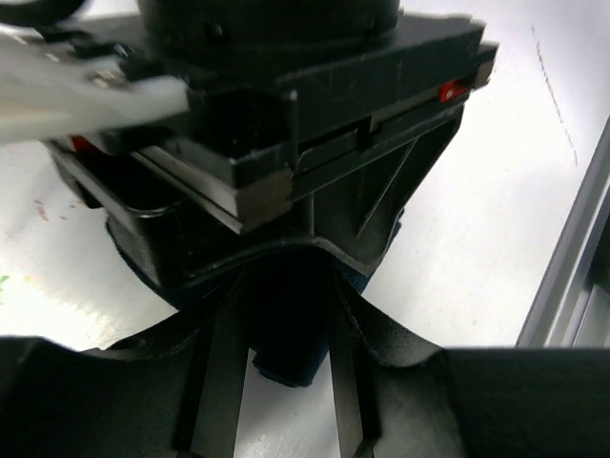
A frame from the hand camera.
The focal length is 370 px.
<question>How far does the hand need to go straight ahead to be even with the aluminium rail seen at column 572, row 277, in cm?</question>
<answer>4.2 cm.</answer>
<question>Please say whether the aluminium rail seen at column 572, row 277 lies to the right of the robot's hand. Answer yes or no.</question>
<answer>Yes.</answer>
